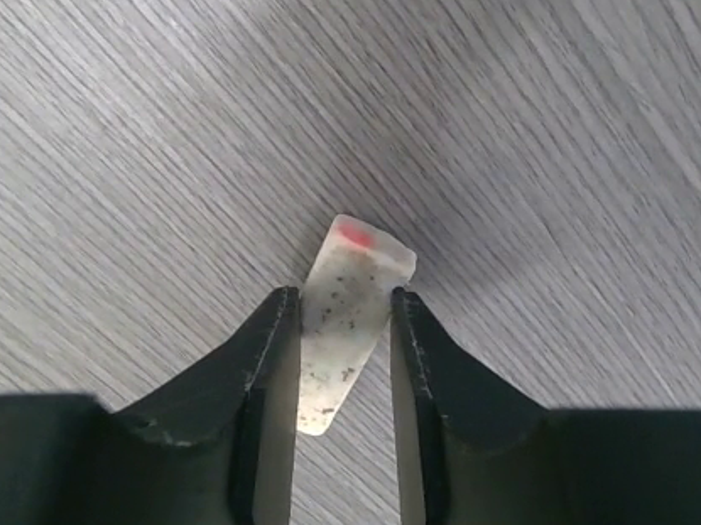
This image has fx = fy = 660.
Question: If I'm looking through this camera, how far away is the surface at (183,346)?
a: 17 cm
b: 35 cm
c: 8 cm
Answer: a

Question: Compare the surface at (222,363) with the surface at (394,282): which one is closer to the camera?
a: the surface at (222,363)
b: the surface at (394,282)
Answer: a

Question: camera to the surface at (102,66) longer than camera to the surface at (608,286)?
a: No
b: Yes
Answer: a

Question: Tell me the distance from the viewpoint to the surface at (622,254).
a: 15 cm
b: 64 cm
c: 31 cm
Answer: a

Question: What depth would a depth sensor at the camera report for the surface at (416,142)?
a: 14 cm
b: 10 cm
c: 7 cm
Answer: a

